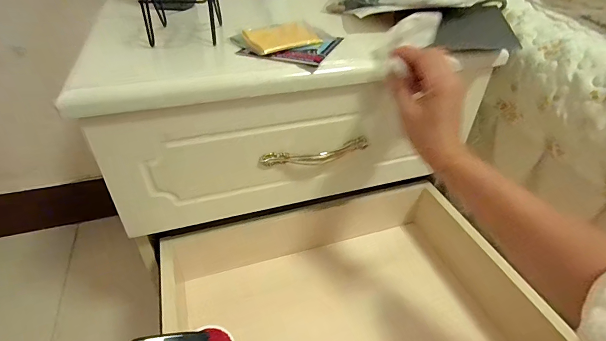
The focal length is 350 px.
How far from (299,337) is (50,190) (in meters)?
0.655

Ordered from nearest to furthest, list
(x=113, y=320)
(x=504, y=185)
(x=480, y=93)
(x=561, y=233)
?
(x=561, y=233) → (x=504, y=185) → (x=480, y=93) → (x=113, y=320)

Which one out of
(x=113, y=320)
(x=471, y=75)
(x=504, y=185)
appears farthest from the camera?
(x=113, y=320)

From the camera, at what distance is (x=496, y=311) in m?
0.498

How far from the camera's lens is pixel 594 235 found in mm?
283

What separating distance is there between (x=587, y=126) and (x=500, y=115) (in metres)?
0.114

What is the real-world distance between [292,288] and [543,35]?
486mm

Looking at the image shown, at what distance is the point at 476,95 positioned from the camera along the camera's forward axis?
1.564ft

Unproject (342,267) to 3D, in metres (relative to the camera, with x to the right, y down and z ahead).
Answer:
(0.061, 0.149, 0.534)

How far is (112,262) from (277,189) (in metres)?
0.505

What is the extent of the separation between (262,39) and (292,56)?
0.044m

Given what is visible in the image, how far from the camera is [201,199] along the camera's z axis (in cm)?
43.5

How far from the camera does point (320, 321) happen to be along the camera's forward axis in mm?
483

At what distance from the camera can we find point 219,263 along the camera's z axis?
0.481 metres

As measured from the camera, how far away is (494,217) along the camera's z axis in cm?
32.9

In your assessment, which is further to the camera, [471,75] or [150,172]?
[471,75]

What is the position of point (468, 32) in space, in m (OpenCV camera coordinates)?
(0.243, -0.204, 0.511)

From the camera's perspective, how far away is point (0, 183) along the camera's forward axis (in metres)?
0.714

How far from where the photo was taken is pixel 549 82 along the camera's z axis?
0.430m

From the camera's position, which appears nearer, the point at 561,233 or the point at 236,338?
the point at 561,233

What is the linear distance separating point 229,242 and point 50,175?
0.532 metres

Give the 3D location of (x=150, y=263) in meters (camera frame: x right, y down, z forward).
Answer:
(-0.214, 0.130, 0.487)

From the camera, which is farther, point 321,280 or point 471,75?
point 321,280
